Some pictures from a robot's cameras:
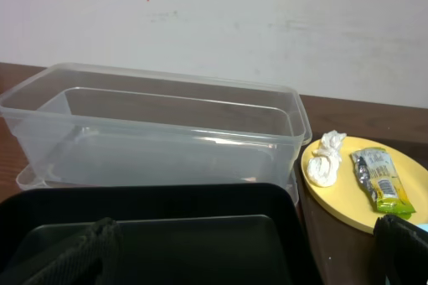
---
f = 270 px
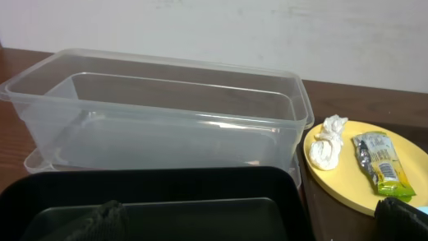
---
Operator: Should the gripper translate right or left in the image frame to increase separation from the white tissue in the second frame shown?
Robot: Left
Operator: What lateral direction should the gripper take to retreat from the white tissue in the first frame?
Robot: Left
